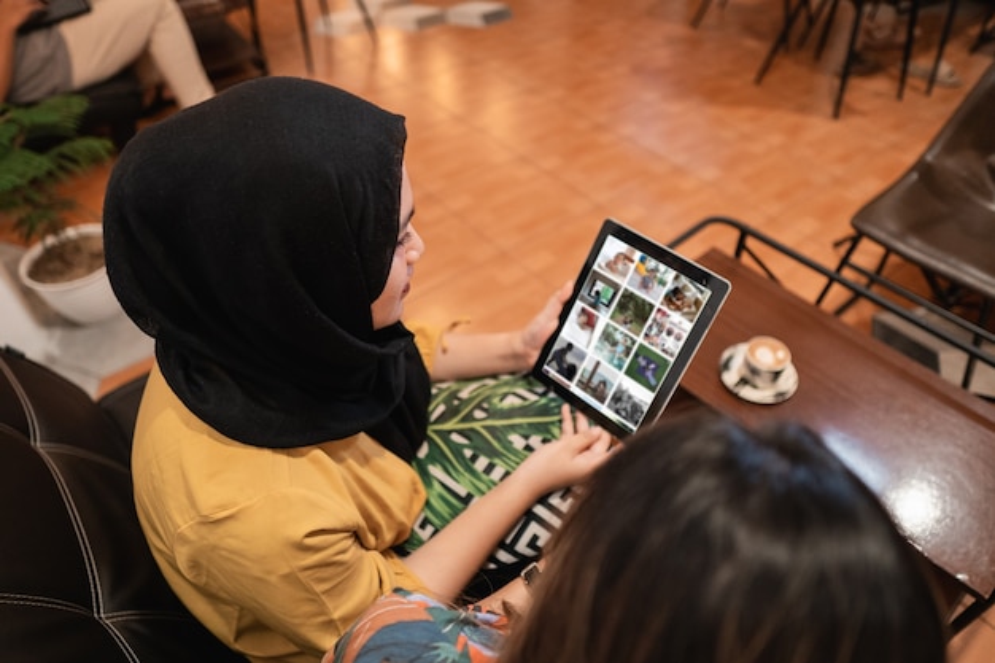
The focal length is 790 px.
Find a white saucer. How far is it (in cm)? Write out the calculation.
Position in the image: (744, 385)
Endpoints: (719, 364), (792, 395)
Apparent span = sqrt((792 - 719)^2 + (395 - 364)^2) = 79 px
True span: about 11.8 cm
Distance = focal length * true span / apparent span = 790 * 11.8 / 79 = 118.0 cm
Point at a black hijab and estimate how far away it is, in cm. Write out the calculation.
Position in the image: (269, 264)
Endpoints: (215, 99), (329, 439)
Apparent span = sqrt((329 - 215)^2 + (439 - 99)^2) = 359 px
True span: about 34.2 cm
Distance = focal length * true span / apparent span = 790 * 34.2 / 359 = 75.3 cm
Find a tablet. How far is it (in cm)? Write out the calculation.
Position in the image: (630, 329)
Endpoints: (587, 414), (668, 248)
Apparent span = sqrt((668 - 587)^2 + (414 - 248)^2) = 185 px
True span: about 24.7 cm
Distance = focal length * true span / apparent span = 790 * 24.7 / 185 = 105.5 cm
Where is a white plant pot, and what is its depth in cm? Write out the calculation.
Position in the image: (77, 291)
Endpoints: (29, 248), (112, 317)
Apparent span = sqrt((112 - 29)^2 + (317 - 248)^2) = 108 px
True span: about 24.0 cm
Distance = focal length * true span / apparent span = 790 * 24.0 / 108 = 175.6 cm
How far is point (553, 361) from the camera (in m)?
1.13
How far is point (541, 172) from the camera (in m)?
2.41
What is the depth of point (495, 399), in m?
1.14
